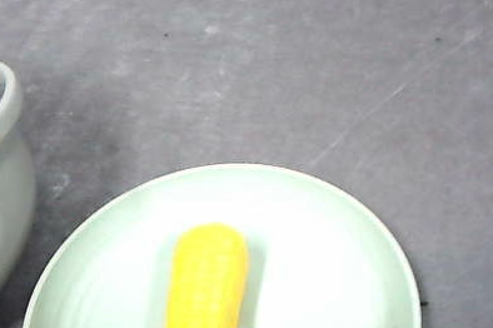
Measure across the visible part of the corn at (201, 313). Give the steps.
Physical span ≈ 3.7 cm
Endpoints: (166, 309), (239, 318)
Span in the image = √((239 - 166)² + (318 - 309)²) = 74 px
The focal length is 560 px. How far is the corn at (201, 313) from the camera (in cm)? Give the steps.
Depth = focal length · physical span / span in the image = 560 · 3.7 / 74 = 28.0 cm
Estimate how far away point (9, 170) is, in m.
0.304
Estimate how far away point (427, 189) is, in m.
0.353
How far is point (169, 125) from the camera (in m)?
0.423
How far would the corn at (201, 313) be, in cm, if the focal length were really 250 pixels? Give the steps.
Depth = focal length · physical span / span in the image = 250 · 3.7 / 74 = 12.5 cm
